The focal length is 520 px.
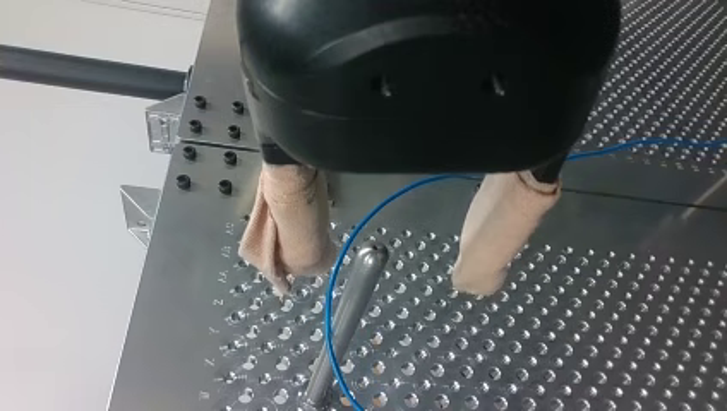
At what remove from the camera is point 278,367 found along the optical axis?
32.0 cm

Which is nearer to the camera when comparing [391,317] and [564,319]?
[391,317]

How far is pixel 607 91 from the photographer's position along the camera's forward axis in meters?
0.60

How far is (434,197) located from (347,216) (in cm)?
8.1

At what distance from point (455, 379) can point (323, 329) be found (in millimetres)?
92

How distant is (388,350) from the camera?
1.123 ft

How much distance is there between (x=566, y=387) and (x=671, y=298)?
5.73 inches

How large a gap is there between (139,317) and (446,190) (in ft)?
0.84

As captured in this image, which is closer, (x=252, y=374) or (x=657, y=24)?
(x=252, y=374)

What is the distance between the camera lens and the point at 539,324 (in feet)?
1.25

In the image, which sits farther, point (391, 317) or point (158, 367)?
point (391, 317)

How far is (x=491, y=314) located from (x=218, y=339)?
19.0 cm

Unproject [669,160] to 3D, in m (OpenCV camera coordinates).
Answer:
(0.314, -0.065, 0.547)

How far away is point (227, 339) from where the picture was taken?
1.055 ft

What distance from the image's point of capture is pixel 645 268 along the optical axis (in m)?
0.45

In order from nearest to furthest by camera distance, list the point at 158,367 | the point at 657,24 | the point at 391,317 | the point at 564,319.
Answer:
the point at 158,367
the point at 391,317
the point at 564,319
the point at 657,24

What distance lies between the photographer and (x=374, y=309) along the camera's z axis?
360 millimetres

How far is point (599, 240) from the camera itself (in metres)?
0.45

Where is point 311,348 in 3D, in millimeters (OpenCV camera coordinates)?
(-37, 81, 330)

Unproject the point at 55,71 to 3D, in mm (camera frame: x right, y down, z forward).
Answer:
(-284, -137, 472)

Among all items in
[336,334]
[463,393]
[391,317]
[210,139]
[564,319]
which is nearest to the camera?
[336,334]

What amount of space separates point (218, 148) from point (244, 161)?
0.03 m

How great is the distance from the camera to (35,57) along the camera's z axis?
1.536ft
